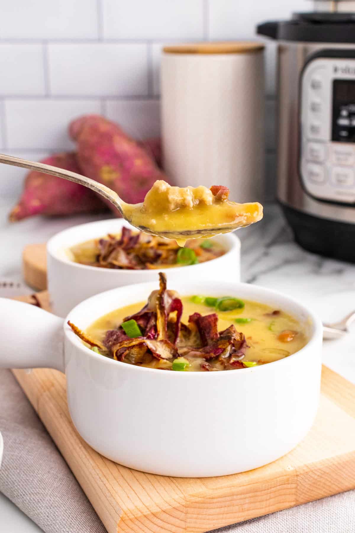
Input: At what distance from the camera does the raw sweet potato @ (114, 157) appear?
Output: about 1067 millimetres
Input: Is the ceramic canister nearer the camera than pixel (19, 316), or is it the reverse?
Output: pixel (19, 316)
Input: Quick check: how far is the wooden canister lid @ (215, 48) from the raw sweet potato @ (114, 157)?
Output: about 146 millimetres
Input: I'd like the distance from the camera to the wooden canister lid @ (215, 48).
Output: about 1038 millimetres
Input: From this vantage point, how far off is pixel (61, 73)?
Output: about 1156 millimetres
Input: I'm trying to tell which is farther from the camera, pixel (124, 36) or pixel (146, 412).
Output: pixel (124, 36)
Input: what is distance between pixel (61, 73) and the ceramic canister @ (214, 117)
Output: about 197 millimetres
